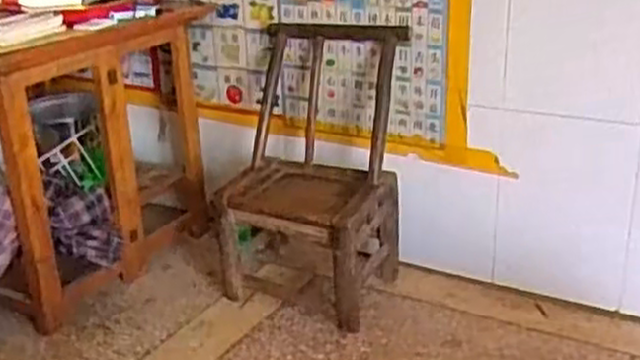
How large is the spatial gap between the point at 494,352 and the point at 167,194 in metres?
1.003

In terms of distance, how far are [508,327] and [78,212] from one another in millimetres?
1067

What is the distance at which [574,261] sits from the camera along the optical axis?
1.917 meters

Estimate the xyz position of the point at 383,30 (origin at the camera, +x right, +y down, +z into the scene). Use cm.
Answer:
(15.9, -37.4, 193.0)

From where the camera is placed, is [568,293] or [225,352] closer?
[225,352]

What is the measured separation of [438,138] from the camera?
196.0 cm

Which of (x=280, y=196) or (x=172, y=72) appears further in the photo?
(x=172, y=72)

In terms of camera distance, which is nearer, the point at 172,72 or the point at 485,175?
the point at 485,175

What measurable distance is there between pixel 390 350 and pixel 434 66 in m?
0.691

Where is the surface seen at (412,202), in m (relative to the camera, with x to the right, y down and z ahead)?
(0.244, 0.059, 2.030)

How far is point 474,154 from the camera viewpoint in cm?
193.7

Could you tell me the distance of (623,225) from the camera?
1.813 metres

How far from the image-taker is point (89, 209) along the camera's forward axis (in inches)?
72.85

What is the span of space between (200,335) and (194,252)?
0.395 meters

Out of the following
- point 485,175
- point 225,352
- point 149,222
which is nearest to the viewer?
point 225,352

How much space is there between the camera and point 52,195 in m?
2.090

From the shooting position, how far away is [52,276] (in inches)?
71.87

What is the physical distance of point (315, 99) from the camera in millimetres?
2069

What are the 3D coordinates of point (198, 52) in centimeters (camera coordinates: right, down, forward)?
(-35.3, -36.8, 222.9)

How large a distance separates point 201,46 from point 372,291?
85.8cm

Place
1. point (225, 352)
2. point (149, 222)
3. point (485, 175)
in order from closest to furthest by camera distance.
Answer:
point (225, 352) → point (485, 175) → point (149, 222)

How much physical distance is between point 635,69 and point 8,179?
141.1 centimetres

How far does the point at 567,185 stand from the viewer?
186.4 cm
